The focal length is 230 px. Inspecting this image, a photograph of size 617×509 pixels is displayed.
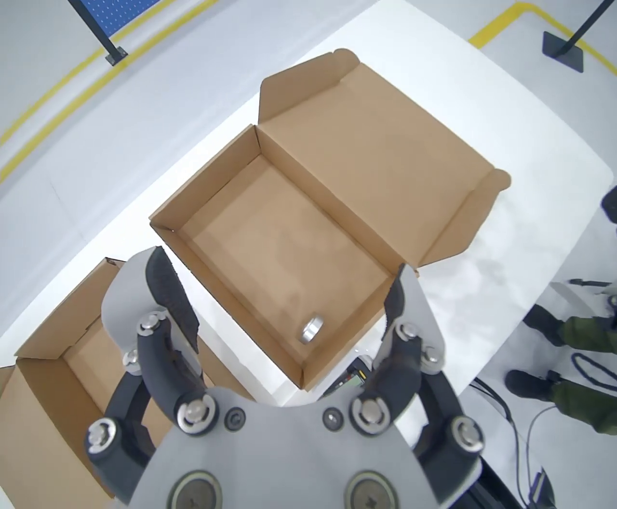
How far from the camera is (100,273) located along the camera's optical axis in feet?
1.041

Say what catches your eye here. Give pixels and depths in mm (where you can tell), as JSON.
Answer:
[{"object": "silver metal ring", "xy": [313, 330]}, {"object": "open brown cardboard box", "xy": [203, 176], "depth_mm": 341}]

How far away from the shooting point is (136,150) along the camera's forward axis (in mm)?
1344

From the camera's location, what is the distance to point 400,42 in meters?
0.434

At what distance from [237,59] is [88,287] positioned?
171.7cm

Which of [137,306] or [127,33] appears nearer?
[137,306]

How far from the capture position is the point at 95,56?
1.467 meters

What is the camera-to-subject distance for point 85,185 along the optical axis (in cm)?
132.3

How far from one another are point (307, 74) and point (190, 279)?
14.86 inches

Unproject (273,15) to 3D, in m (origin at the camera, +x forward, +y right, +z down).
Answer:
(1.475, -0.123, -1.652)

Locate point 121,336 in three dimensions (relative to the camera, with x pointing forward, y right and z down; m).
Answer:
(0.088, -0.067, 0.031)

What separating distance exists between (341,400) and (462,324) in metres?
0.386

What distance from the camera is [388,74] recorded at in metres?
0.423

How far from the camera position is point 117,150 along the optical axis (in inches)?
53.13

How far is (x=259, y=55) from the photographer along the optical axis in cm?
142.2

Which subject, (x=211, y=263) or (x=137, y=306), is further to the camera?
(x=211, y=263)

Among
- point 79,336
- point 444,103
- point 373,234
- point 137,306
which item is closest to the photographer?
point 137,306

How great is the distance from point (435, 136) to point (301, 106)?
0.789 ft
